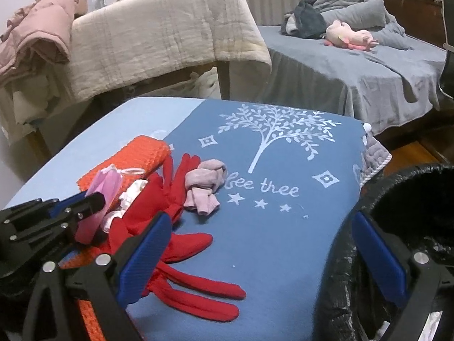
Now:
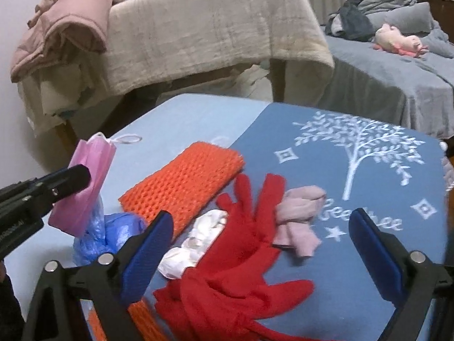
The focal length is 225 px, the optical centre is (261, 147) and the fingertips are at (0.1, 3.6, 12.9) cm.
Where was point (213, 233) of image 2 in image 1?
[135, 195]
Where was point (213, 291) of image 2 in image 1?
[131, 236]
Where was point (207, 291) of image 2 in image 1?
[126, 237]
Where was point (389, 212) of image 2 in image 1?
[288, 182]
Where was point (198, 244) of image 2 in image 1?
[125, 204]
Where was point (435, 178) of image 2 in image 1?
[344, 153]
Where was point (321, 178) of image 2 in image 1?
[232, 157]
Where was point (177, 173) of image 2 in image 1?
[119, 160]
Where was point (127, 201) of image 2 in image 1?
[83, 183]
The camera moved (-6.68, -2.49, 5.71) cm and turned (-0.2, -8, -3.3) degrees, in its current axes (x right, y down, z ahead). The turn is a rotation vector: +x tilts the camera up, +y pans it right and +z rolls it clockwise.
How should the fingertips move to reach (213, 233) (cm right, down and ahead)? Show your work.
Same point in image 1: (135, 195)
Lens distortion: large, but it has little effect on this depth
Without the rotation = (135, 195) rotated by (0.2, 8, 3.3) degrees = (171, 185)
Parallax in y = 185 - 233 = -48 px
Pixels from centre = 185 - 147 = 38 px
Depth = (focal length × move down - pixels from centre × move ahead) / parallax = (225 × (-2.49) - 38 × 5.71) / (-48) = (-560.25 - 216.98) / (-48) = -777.23 / (-48) = 16.2 cm
Right of the camera ≈ -3.7 cm
Down from the camera ≈ 6.6 cm
Offset = (right, down, depth) - fingertips = (-3.7, 6.6, 16.2) - (0.1, 3.6, 12.9) = (-3.8, 3.0, 3.3) cm
Between the fingers? no
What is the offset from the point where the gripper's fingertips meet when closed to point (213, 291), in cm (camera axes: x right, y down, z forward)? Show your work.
Same point in image 1: (131, 236)
Lens distortion: too large to triangulate
Estimated depth ≈ 13.0 cm
Right of the camera ≈ -3.3 cm
Down from the camera ≈ 9.9 cm
Offset = (right, down, depth) - fingertips = (-3.3, 9.9, 13.0) - (0.1, 3.6, 12.9) = (-3.4, 6.3, 0.1) cm
Between the fingers? no
